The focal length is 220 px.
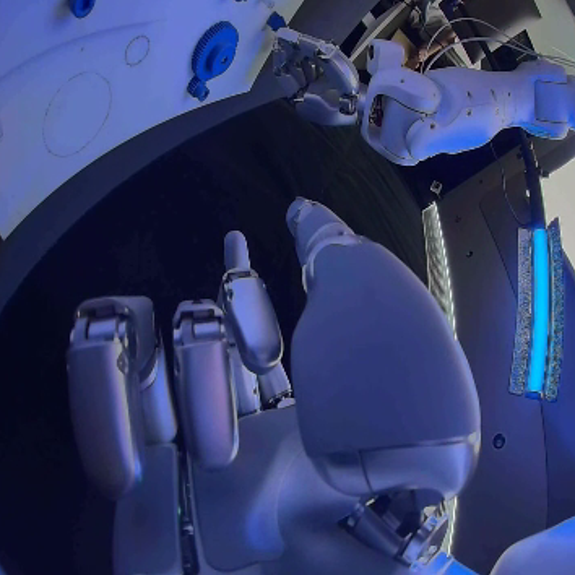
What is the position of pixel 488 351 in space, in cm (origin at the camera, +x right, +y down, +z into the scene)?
(133.7, 35.8, 107.6)

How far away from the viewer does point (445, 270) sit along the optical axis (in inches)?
69.37

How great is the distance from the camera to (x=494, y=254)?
4.353 ft

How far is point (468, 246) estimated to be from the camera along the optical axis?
5.345 ft

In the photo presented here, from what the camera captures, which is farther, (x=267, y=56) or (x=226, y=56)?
(x=267, y=56)

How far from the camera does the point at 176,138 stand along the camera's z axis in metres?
0.31

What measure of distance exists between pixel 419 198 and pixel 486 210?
3.255 ft

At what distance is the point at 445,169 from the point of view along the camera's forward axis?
2.17 metres

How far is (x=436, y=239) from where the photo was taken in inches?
82.18

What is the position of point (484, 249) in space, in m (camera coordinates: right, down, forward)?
(1.729, -0.258, 1.444)

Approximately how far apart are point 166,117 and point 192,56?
0.241ft

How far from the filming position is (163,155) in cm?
30.2

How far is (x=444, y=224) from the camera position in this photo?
2.08 meters

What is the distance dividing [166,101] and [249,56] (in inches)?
5.77

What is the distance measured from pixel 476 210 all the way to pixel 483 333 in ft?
3.95

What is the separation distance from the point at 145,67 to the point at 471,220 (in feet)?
8.47

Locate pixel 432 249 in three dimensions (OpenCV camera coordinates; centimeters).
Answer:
(157.5, -32.6, 205.5)

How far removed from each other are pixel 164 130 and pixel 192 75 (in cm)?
10.2

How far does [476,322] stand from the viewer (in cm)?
124.7
